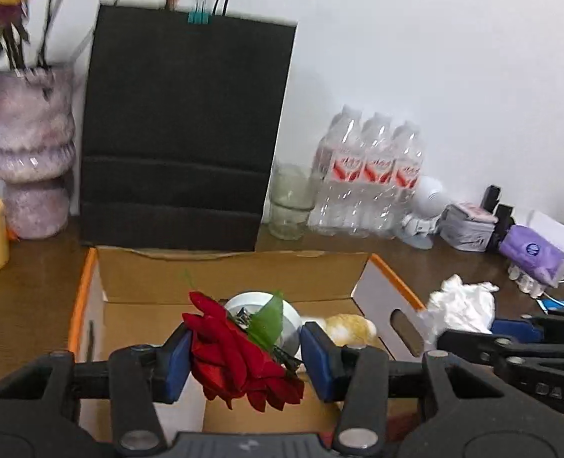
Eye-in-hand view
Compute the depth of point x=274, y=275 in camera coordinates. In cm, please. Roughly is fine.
around 43 cm

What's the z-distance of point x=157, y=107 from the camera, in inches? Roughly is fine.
around 17 in

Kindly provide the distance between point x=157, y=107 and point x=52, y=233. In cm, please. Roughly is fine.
around 24 cm

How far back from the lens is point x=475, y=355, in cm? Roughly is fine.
around 18 cm

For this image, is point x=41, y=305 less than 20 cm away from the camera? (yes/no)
no

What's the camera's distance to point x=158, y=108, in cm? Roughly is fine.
around 43 cm

